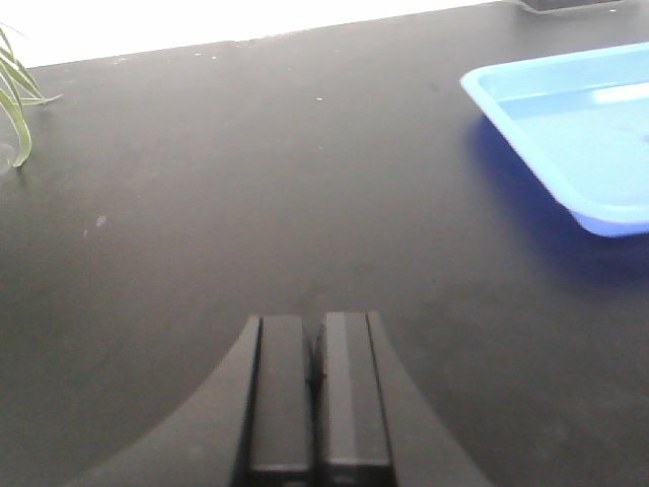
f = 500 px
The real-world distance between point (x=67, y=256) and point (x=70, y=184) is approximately 0.120 m.
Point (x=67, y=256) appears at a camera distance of 0.376 m.
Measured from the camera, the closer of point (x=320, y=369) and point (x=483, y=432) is point (x=320, y=369).
